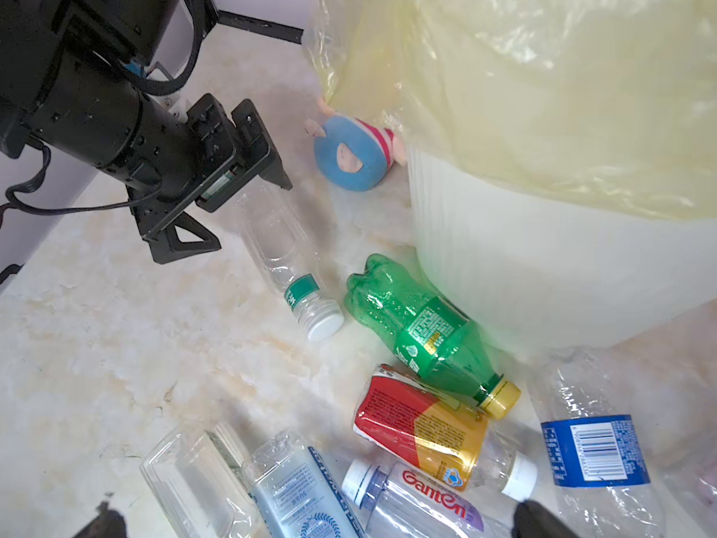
Compared to the green bottle at (424, 325), is the red-labelled bottle at (424, 430) down or up on screen? Answer: Down.
quick one: gripper goes right, does it move away from the green bottle at (424, 325)? Yes or no? Answer: No.
Judging by the picture, is the gripper right of the red-labelled bottle at (424, 430) or left of it? Answer: Left.
